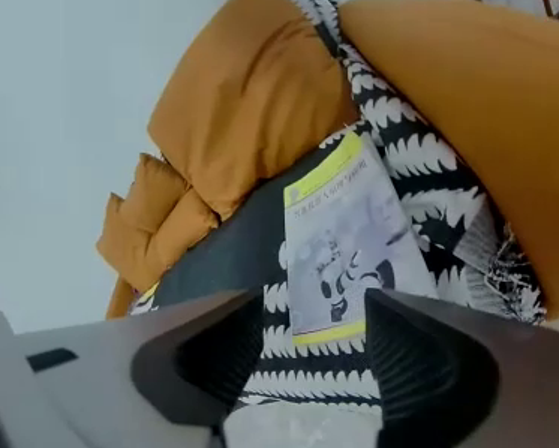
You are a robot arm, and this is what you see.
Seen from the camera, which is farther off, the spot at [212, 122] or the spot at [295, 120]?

spot at [212, 122]

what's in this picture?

a gripper's dark fingers reach toward a couch with orange cushions, a black and white patterned cloth and a thin book or booklet with yellow bands lying on it.

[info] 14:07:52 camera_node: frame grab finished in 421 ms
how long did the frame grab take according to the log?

421 ms

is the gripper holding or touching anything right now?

it doesn't look like it's holding anything

